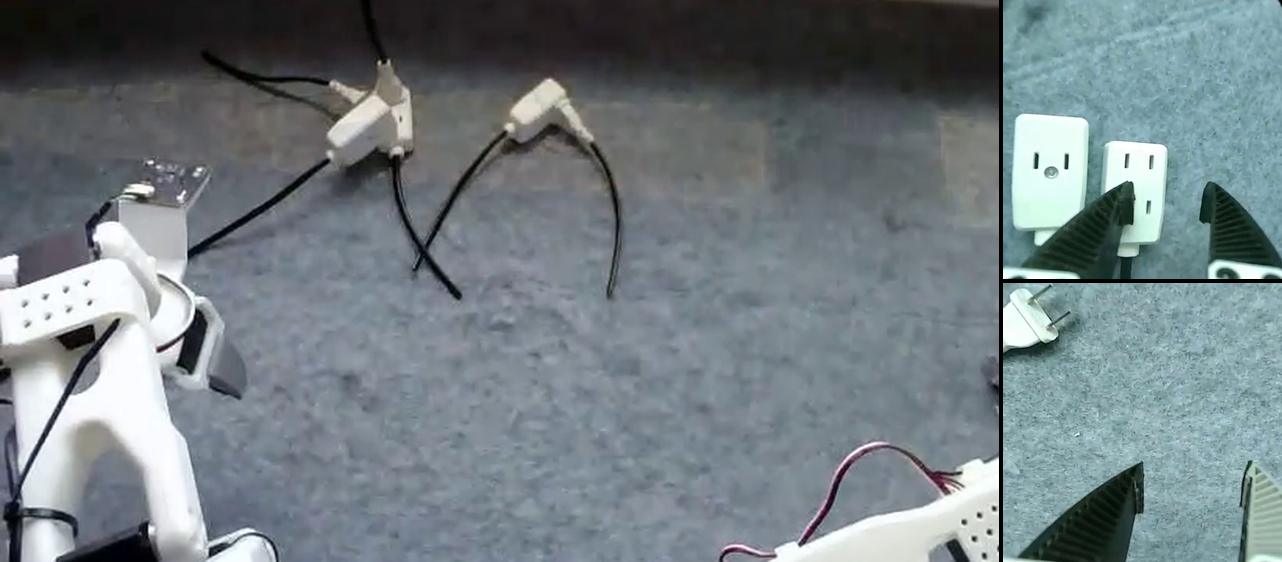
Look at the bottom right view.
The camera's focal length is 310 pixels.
### Which has the larger distance to the camera, the surface at x=1159, y=520 or the surface at x=1227, y=403?
The surface at x=1159, y=520.

### Work out which of the surface at x=1146, y=403 and the white plug at x=1017, y=325 is closer to the camera.
The white plug at x=1017, y=325.

### Where along the depth axis is the surface at x=1211, y=513, counting from the camera in millimetres?
Roughly 189 millimeters.

### From the camera, how far is the surface at x=1051, y=314 in millimetres?
Roughly 150 millimeters.

### Which would the camera see as farther away: the surface at x=1116, y=346 or the surface at x=1143, y=549?
The surface at x=1143, y=549.

